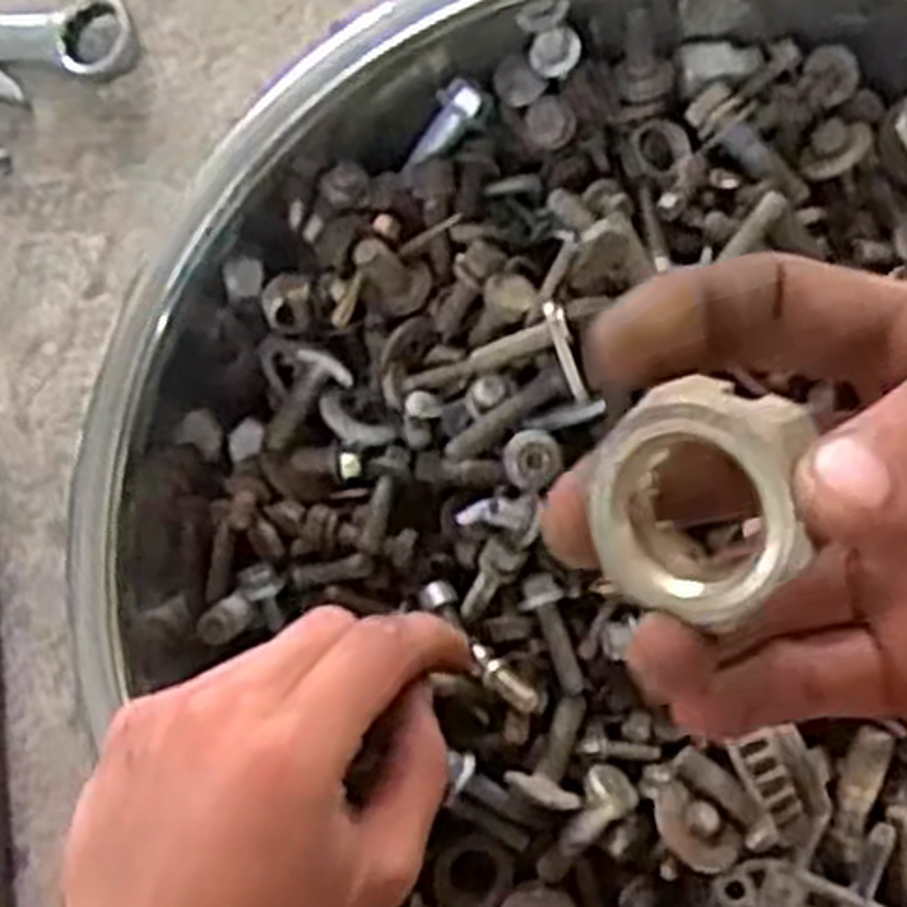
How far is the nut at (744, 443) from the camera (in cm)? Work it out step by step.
Edges: (704, 375), (705, 633)
Actual size ≈ 4.2 cm
Apparent size = √((705 - 704)² + (633 - 375)²) = 258 px
Focal length ≈ 1250 px
Distance = focal length · actual size / apparent size = 1250 · 4.2 / 258 = 20.3 cm
